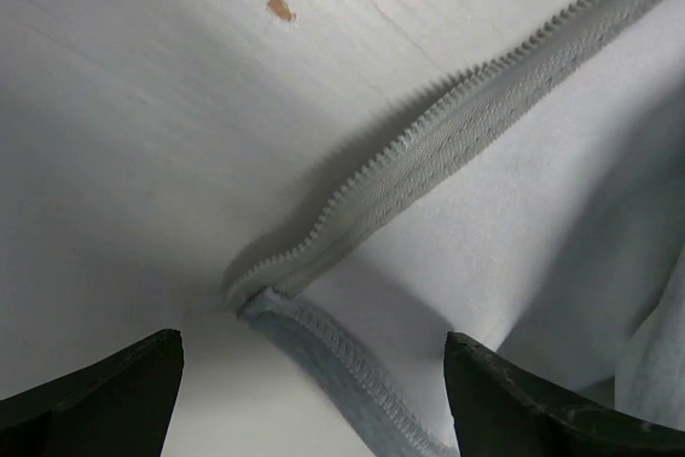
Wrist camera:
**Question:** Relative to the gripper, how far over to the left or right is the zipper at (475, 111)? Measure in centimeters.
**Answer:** Right: 4.5 centimeters

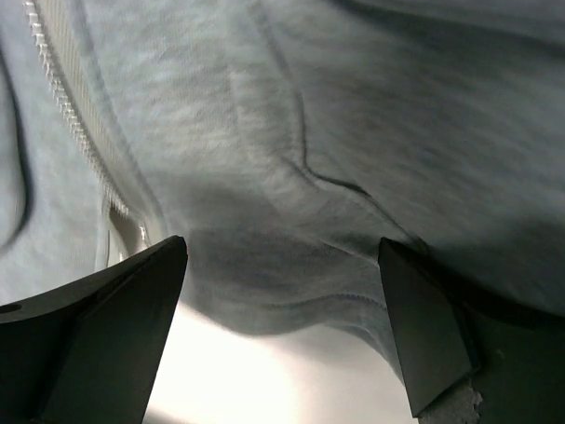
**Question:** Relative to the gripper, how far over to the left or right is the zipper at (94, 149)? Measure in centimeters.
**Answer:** Left: 7.9 centimeters

